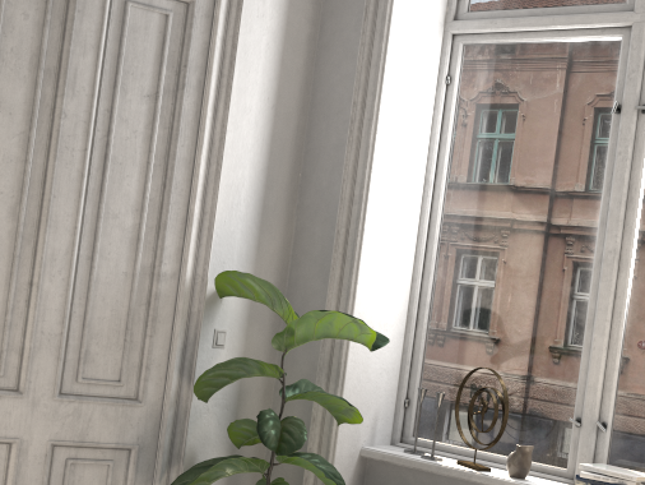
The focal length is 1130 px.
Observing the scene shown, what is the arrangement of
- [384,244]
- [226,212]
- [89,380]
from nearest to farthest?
[89,380] → [226,212] → [384,244]

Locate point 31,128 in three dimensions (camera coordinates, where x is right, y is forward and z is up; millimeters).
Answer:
(-1080, 4129, 425)

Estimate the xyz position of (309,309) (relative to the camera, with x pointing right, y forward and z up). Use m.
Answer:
(-0.06, 4.97, -0.29)

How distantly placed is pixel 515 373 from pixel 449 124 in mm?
1167

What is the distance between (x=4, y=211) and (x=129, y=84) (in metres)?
0.70

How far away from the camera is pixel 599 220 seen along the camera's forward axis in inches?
190

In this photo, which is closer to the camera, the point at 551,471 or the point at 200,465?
the point at 200,465

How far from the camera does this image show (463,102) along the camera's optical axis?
5252mm

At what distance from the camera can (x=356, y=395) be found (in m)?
4.92

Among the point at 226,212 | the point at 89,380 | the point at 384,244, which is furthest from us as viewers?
the point at 384,244

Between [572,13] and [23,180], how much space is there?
8.05 feet

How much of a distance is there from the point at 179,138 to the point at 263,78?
1.81 ft

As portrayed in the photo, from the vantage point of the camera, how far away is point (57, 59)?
418cm

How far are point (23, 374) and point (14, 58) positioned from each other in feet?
3.85

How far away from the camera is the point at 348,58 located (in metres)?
5.01

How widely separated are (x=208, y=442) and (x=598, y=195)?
6.31 feet

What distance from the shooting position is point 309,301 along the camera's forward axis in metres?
4.98

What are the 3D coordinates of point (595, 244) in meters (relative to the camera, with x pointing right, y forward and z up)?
(1.13, 4.83, -0.01)

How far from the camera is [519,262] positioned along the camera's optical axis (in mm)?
5014

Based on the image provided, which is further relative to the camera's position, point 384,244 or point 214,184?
point 384,244

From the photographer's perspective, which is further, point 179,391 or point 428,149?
point 428,149

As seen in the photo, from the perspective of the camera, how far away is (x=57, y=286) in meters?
4.19

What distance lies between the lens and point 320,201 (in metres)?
5.00
